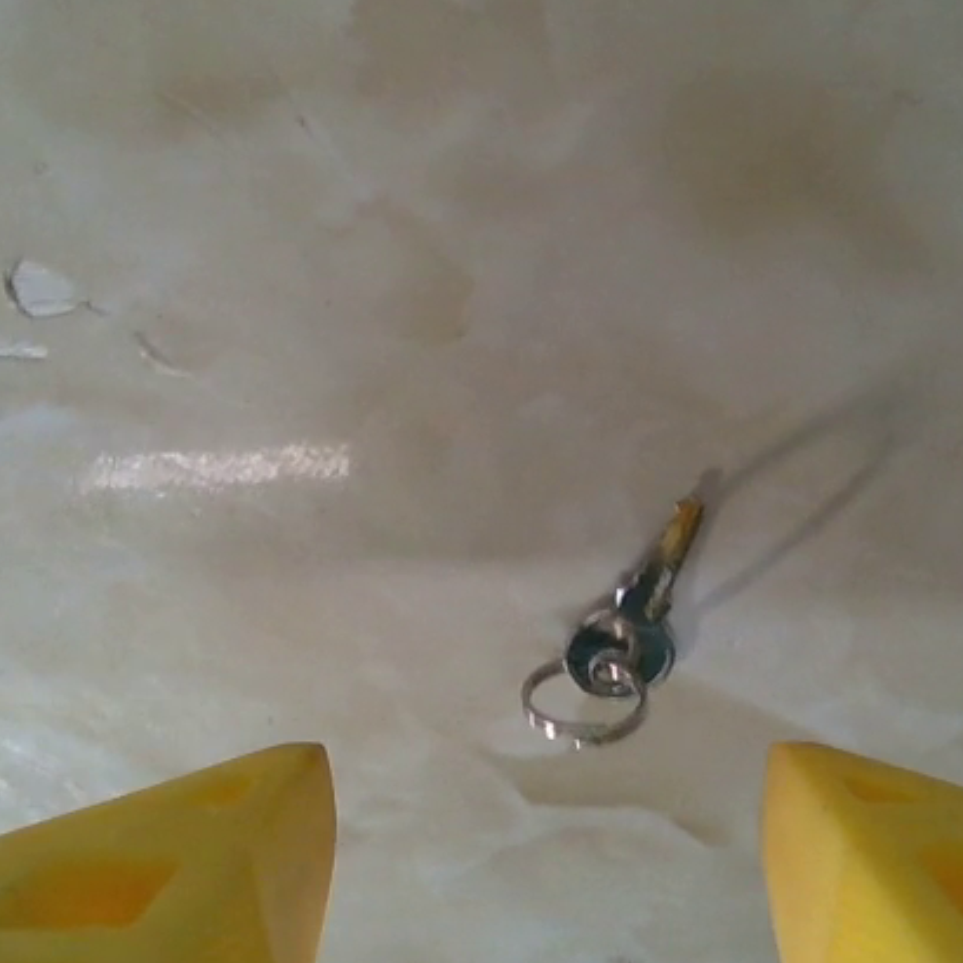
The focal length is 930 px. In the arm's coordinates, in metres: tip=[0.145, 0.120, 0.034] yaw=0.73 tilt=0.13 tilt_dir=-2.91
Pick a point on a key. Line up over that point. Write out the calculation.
Key: at (641, 601)
Spot straight below the gripper: (569, 635)
Offset right in the image ≈ 0.009 m
Offset up in the image ≈ 0.005 m
Image right, in the arm's axes = (cos(yaw), sin(yaw)) = (cos(0.73), sin(0.73)) = (0.745, 0.667)
Image up, in the arm's axes = (-sin(yaw), cos(yaw)) = (-0.667, 0.745)
Move = offset right * image right + offset up * image up = 0.009 * (0.745, 0.667) + 0.005 * (-0.667, 0.745) = (0.003, 0.010) m
New position = tip + move = (0.145, 0.120) + (0.003, 0.010) = (0.148, 0.130) m
Distance to move = sqrt(0.003^2 + 0.010^2) = 0.010 m
Lined up to begin with (within 0.02 m)? 0.010 < 0.02, so yes
